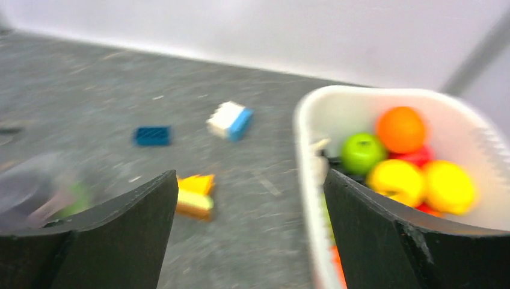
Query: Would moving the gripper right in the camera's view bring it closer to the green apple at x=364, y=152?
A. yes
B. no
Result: A. yes
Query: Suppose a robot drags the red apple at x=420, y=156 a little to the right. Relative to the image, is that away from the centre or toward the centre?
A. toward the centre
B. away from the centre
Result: B. away from the centre
